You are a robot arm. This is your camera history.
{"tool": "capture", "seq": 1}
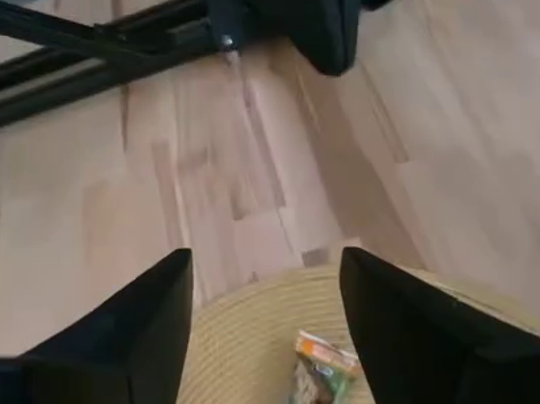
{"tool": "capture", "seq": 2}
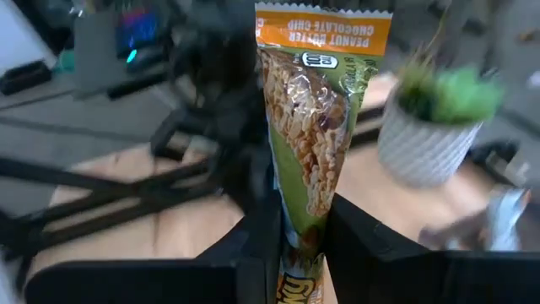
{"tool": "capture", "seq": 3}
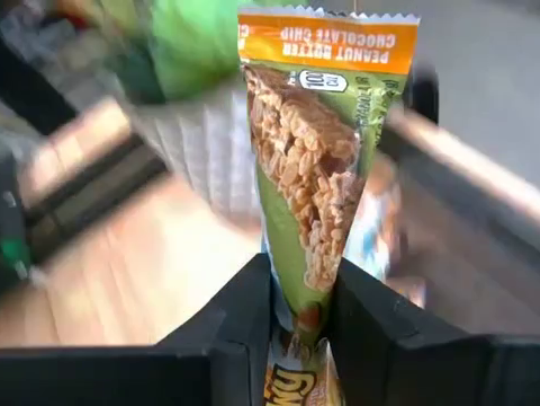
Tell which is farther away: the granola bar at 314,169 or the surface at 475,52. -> surface at 475,52
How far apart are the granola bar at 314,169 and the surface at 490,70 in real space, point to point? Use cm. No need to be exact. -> 171
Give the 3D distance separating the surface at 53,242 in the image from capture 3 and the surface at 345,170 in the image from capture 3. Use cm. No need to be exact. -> 37
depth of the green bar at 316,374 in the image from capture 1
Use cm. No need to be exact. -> 29
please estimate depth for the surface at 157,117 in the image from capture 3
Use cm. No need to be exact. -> 22
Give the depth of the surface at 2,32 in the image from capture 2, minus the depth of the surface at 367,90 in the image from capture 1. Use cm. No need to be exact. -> 208
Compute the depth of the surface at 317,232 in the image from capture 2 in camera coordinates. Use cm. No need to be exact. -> 9
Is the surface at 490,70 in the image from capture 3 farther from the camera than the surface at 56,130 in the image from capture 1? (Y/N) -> Y
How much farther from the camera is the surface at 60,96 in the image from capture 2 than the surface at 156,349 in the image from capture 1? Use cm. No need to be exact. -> 228
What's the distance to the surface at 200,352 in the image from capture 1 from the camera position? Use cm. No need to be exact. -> 31
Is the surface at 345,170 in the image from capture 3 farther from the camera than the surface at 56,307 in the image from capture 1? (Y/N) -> N
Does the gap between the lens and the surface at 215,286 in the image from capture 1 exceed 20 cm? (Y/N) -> Y
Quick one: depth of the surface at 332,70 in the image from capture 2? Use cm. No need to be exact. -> 8
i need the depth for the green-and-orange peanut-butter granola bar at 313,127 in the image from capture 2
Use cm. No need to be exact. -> 8
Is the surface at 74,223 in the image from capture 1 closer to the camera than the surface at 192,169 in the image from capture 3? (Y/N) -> N
